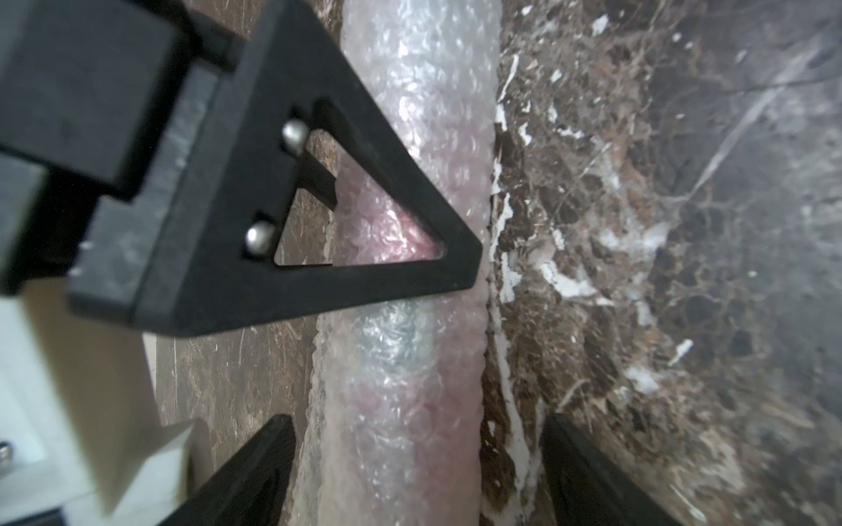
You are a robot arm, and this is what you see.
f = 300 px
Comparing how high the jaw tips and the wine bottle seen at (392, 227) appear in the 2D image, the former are lower.
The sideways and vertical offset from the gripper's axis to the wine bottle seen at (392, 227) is 0.8 cm left and 5.4 cm up.
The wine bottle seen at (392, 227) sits 6.2 cm from the gripper's fingertips.
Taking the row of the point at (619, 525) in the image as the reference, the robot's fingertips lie above it.
